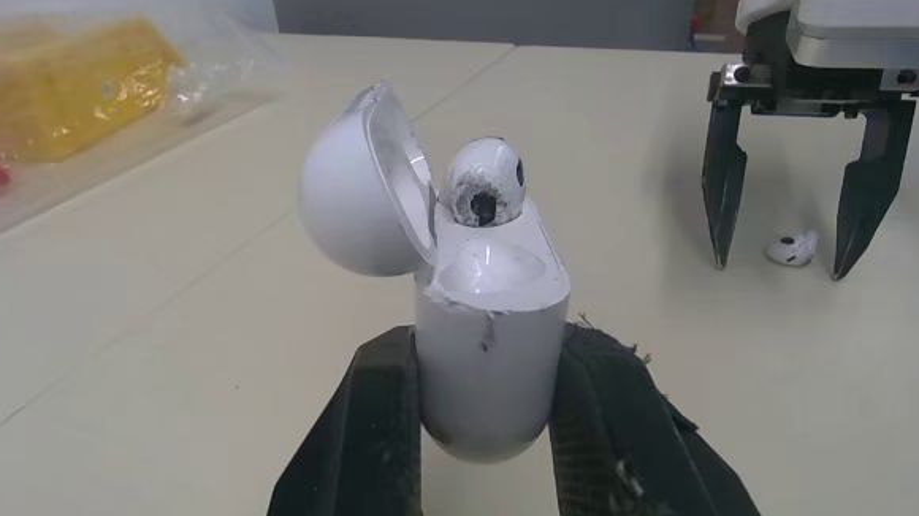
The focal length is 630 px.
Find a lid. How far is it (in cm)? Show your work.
Pixel: (369, 198)
Opposite edges: (336, 123), (400, 274)
Size in pixels = √((400 − 336)² + (274 − 123)²) = 164 px
Real size ≈ 2.0 cm
Distance from the camera = focal length × real size ÷ size in pixels = 630 × 2.0 ÷ 164 = 7.7 cm
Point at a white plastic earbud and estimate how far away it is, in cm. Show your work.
Pixel: (485, 182)
Opposite edges: (446, 182), (523, 182)
Size in pixels = 523 − 446 = 77 px
Real size ≈ 1.0 cm
Distance from the camera = focal length × real size ÷ size in pixels = 630 × 1.0 ÷ 77 = 8.2 cm
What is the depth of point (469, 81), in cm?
53.1
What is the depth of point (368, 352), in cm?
8.2
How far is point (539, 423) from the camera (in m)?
0.085
